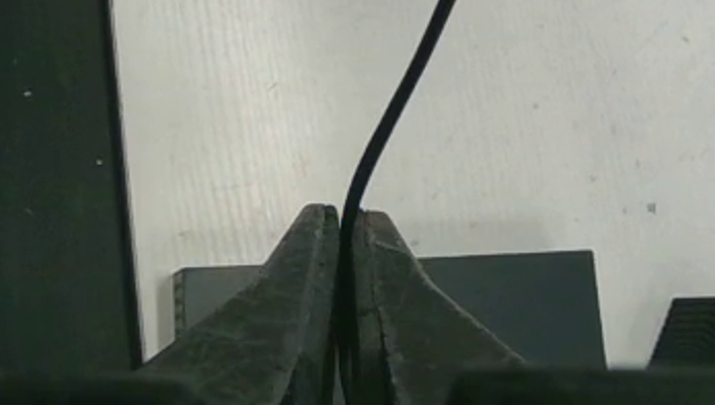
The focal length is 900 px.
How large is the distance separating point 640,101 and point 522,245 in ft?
0.302

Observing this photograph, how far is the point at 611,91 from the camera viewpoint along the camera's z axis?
395mm

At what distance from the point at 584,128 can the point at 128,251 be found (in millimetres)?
199

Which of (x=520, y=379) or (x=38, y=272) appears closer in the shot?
(x=520, y=379)

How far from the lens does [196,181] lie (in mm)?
329

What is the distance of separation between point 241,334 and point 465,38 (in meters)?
0.302

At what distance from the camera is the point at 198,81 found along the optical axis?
1.099 feet

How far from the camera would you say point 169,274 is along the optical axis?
321 millimetres

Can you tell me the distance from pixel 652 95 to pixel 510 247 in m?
0.104

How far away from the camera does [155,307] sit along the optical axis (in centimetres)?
31.8

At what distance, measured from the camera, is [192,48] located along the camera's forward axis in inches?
13.22

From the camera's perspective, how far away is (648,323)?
0.382 m

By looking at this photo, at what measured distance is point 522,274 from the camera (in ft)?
1.111

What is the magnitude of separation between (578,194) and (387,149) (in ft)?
0.289

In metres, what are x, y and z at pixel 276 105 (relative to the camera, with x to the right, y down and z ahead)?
(-0.031, -0.038, 0.343)

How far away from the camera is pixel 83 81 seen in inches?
12.61

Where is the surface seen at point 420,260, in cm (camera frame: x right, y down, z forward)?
(2.3, 2.0, 32.9)

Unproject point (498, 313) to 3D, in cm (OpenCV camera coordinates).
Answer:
(5.2, 4.0, 33.2)

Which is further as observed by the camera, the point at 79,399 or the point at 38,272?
the point at 38,272

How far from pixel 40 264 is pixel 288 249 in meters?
0.213
